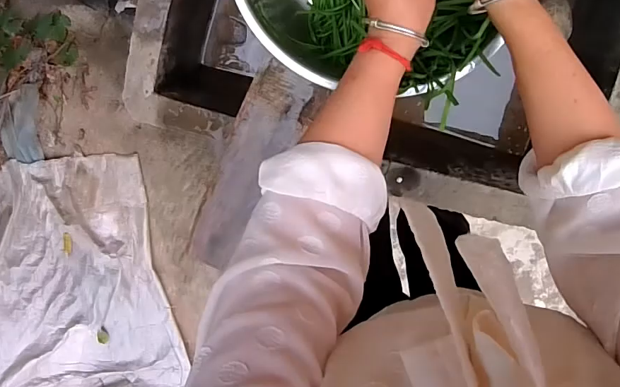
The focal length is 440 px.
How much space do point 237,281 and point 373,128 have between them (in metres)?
0.162

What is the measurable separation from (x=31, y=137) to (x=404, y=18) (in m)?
1.402

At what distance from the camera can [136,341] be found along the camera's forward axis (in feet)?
4.824

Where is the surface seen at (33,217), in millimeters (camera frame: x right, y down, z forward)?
(-1029, 135, 1386)

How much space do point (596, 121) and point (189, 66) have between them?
0.635 m

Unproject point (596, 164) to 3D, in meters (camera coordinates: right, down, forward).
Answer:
(0.204, -0.013, 0.264)

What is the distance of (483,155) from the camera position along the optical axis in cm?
73.5

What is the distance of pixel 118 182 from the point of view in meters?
1.335

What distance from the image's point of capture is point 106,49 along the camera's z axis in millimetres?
1167

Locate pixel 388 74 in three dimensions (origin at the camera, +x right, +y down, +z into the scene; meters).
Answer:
(0.066, -0.099, 0.350)

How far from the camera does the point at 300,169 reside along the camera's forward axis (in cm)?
33.9

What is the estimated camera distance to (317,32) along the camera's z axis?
507mm

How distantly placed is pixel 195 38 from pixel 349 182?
19.90 inches

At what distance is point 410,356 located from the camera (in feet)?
0.884

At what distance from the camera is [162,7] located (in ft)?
1.849

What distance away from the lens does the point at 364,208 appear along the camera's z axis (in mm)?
347
